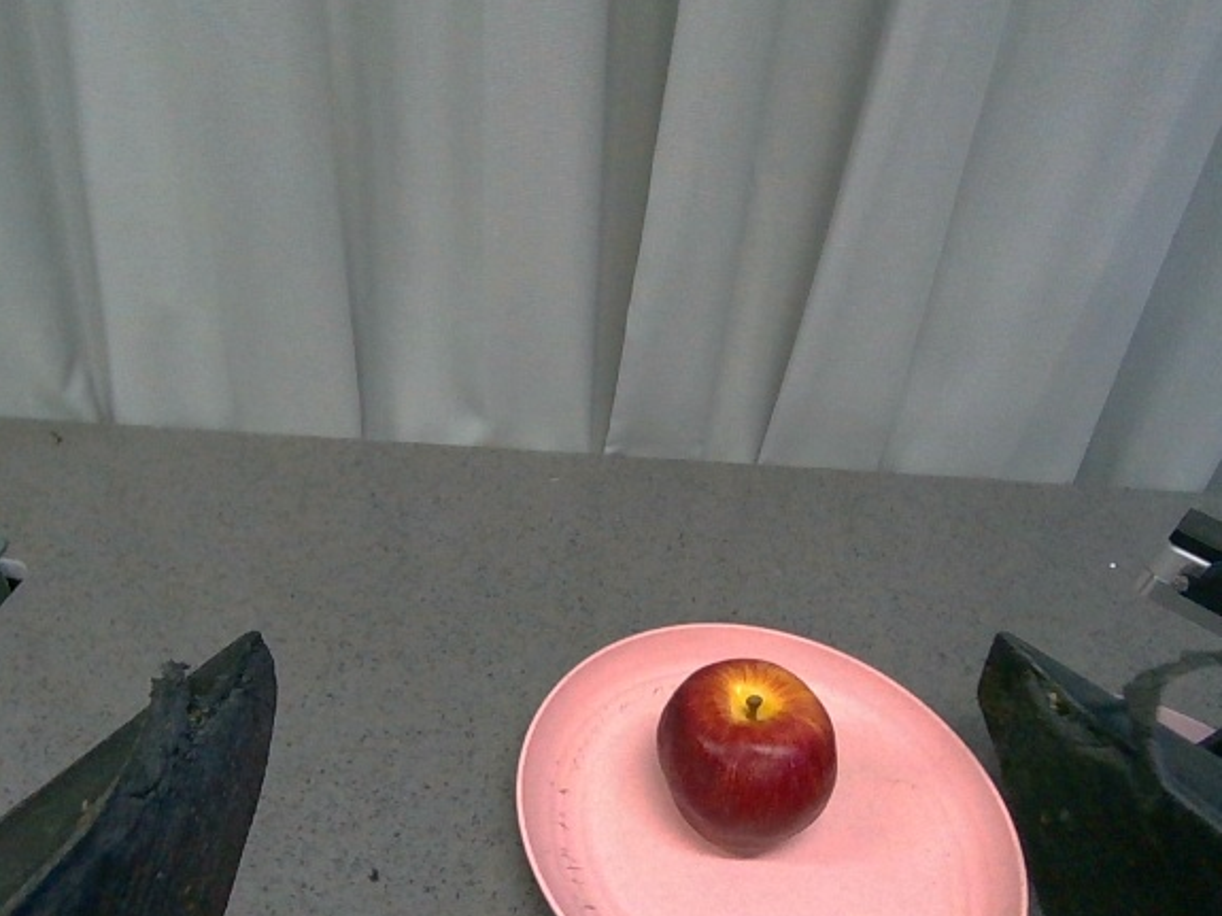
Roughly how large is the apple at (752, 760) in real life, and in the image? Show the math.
Physical size ≈ 7.9 cm
Edge pixels: (704, 668), (792, 835)
Size in the image = √((792 − 704)² + (835 − 668)²) = 189 px
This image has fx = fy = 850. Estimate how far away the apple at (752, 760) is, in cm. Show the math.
Depth = focal length × physical size / size in the image = 850 × 7.9 / 189 = 35.5 cm
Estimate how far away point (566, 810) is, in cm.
39.8
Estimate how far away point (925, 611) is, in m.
0.560
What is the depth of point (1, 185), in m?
0.600
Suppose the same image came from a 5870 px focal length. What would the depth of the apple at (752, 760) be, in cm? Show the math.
Depth = focal length × physical size / size in the image = 5870 × 7.9 / 189 = 245.4 cm
